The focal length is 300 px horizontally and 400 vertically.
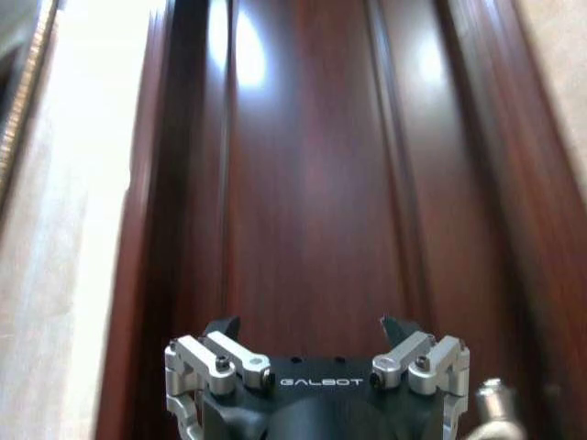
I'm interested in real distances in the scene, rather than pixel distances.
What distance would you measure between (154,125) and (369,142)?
43.5 cm

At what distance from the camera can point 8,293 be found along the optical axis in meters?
0.76

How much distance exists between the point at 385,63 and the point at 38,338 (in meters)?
0.93

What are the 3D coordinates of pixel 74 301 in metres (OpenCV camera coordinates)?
(-0.522, 0.137, 0.695)

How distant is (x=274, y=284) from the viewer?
56.8 cm

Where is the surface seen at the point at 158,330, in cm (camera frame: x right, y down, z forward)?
(-27.1, 15.7, 58.0)

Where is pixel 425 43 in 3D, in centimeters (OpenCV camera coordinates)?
(24.7, -26.0, 57.0)

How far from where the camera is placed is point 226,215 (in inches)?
25.02

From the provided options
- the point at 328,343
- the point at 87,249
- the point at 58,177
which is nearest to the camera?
the point at 328,343

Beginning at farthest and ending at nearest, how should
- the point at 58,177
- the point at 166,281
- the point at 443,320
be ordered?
the point at 58,177, the point at 166,281, the point at 443,320

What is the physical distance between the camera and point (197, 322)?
2.056 feet

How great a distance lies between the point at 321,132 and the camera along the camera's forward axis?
627mm

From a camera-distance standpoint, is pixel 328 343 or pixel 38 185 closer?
pixel 328 343

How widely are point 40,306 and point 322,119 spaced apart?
778mm

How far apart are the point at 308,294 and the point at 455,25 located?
1.407ft

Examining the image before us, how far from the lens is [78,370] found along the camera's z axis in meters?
0.63

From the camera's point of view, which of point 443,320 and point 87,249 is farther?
point 87,249

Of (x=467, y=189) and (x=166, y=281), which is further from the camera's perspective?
(x=166, y=281)

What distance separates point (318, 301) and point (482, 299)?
0.25m

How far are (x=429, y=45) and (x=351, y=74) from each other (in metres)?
0.16

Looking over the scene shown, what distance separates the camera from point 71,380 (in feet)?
2.09

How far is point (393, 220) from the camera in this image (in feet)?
1.71

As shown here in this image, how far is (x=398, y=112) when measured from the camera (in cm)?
56.6
